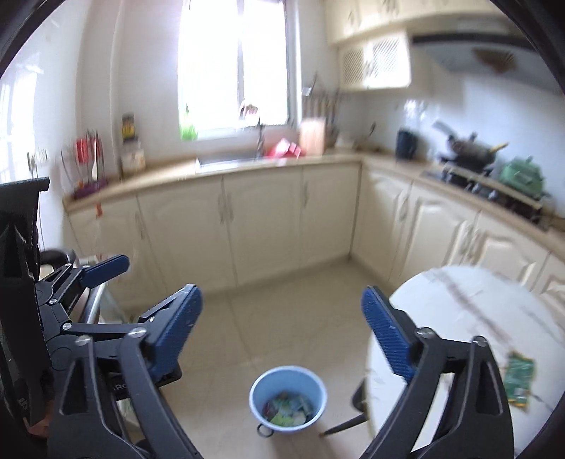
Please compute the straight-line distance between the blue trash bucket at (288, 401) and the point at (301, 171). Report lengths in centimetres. 114.5 cm
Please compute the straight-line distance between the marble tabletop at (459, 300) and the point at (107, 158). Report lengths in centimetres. 173.8 cm
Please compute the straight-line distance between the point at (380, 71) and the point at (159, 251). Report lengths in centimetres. 187.2 cm
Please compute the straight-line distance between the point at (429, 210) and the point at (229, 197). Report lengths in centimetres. 102.0 cm
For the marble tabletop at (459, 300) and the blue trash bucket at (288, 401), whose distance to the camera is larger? the blue trash bucket
